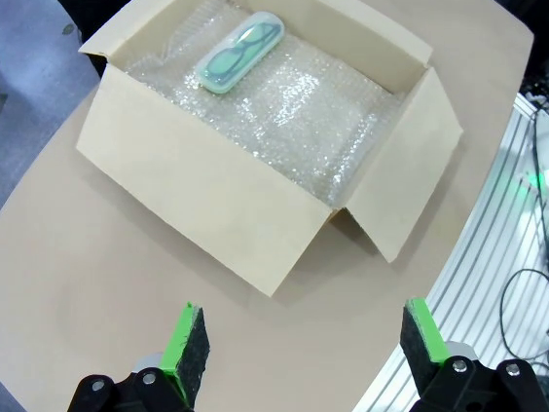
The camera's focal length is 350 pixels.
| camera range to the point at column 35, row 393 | 0.379 metres |
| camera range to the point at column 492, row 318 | 0.594 metres |
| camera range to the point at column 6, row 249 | 0.427 metres |
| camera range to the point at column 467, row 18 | 0.597 metres |
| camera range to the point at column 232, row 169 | 0.386 metres |
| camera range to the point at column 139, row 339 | 0.416 metres |
